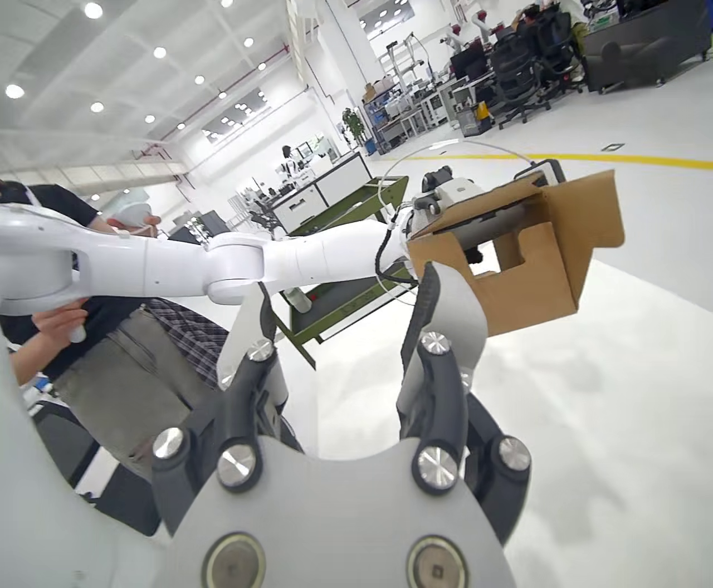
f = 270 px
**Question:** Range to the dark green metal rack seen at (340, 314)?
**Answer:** 110.4 cm

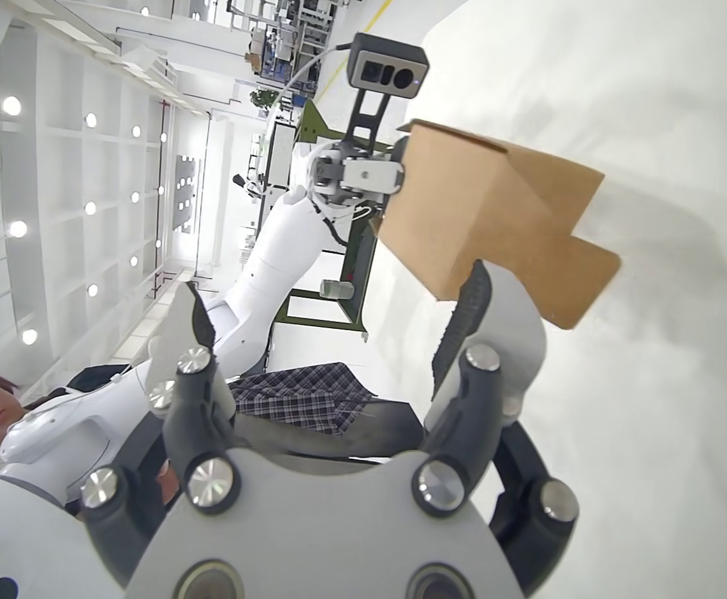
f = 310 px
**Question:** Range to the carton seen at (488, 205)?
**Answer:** 15.4 cm

